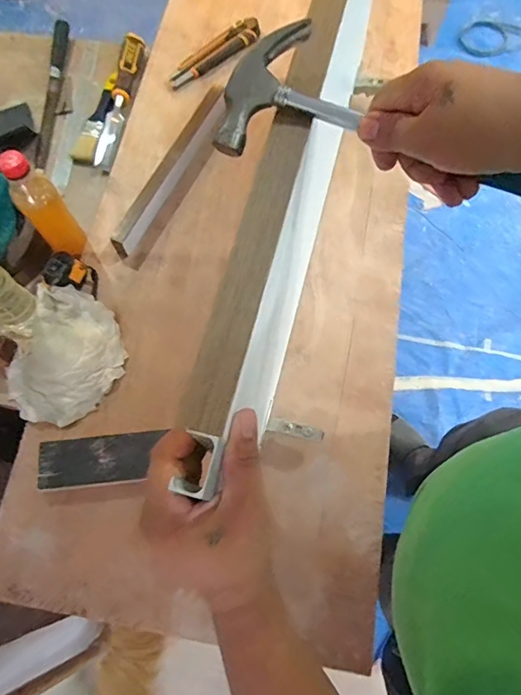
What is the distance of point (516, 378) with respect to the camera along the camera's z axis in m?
1.354

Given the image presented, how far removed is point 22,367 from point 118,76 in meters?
0.508

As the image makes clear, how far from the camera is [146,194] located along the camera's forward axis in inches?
27.46

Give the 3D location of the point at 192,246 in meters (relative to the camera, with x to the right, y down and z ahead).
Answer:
(-0.098, -0.146, 0.678)

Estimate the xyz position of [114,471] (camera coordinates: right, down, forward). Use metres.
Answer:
(-0.174, 0.147, 0.562)

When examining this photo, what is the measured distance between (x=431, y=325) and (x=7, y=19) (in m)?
2.161

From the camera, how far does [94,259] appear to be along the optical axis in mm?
679

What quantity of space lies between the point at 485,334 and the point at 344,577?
1.114 m

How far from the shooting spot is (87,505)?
549 millimetres

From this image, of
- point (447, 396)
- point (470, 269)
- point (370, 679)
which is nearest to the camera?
point (370, 679)

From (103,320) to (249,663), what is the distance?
463 mm

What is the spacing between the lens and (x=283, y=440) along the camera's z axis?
0.579 m

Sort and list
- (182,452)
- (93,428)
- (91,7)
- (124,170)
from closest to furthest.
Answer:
(182,452)
(93,428)
(124,170)
(91,7)

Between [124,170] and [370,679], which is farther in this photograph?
[124,170]

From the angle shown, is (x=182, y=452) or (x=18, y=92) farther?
(x=18, y=92)

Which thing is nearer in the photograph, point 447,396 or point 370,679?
point 370,679

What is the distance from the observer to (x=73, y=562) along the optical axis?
1.752 feet

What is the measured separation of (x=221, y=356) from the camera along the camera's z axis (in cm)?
28.3

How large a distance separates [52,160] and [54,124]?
0.073 metres

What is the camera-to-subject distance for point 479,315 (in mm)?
1434

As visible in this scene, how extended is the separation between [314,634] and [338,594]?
47 mm

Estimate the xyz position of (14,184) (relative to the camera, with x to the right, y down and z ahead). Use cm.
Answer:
(-29.2, -19.3, 56.0)

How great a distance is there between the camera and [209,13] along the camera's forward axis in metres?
0.860
